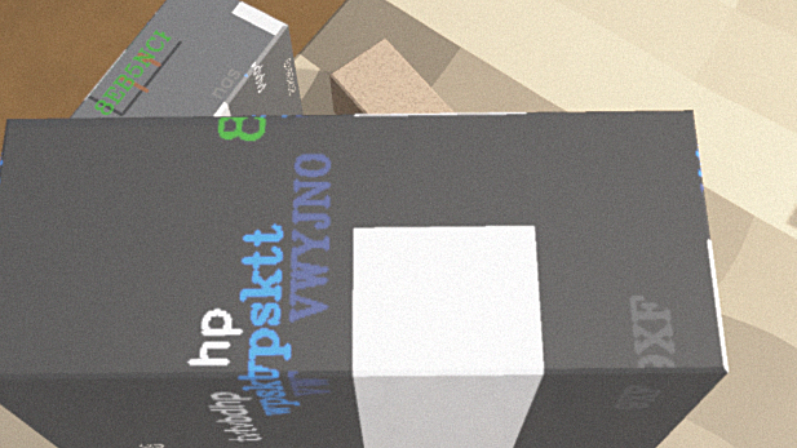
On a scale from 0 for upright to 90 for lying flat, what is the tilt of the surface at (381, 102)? ~90 deg.
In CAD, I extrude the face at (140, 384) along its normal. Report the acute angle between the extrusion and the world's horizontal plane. ~1 deg.
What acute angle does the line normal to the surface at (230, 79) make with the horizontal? ~90 deg.
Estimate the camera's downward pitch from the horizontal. ~66 deg.
